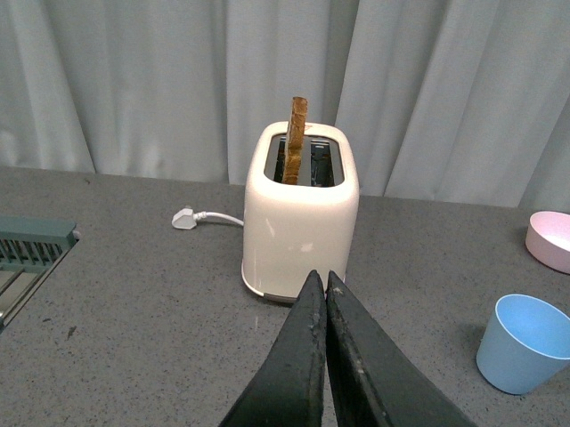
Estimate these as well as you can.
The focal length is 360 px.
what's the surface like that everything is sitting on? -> it's a dark grey, speckled tabletop or counter.
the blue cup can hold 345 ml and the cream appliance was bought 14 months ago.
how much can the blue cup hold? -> the blue cup can hold 345 ml.
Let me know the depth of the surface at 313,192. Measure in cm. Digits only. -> 36.6
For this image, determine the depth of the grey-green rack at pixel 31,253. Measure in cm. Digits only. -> 56.1
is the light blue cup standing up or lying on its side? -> the light blue cup is standing upright.
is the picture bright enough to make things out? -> yes, it's evenly lit and things are easy to make out.
